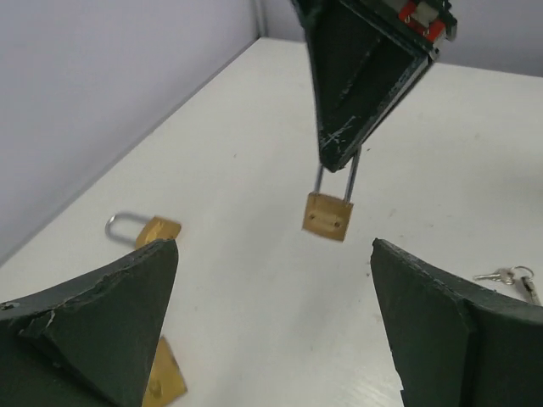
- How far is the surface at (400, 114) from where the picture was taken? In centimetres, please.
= 57.8
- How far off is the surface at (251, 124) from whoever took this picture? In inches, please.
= 24.2
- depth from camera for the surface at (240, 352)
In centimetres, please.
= 36.2
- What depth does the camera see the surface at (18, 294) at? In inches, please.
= 17.6
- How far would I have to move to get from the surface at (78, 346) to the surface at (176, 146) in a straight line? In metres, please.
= 0.560
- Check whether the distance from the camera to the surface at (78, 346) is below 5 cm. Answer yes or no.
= No.
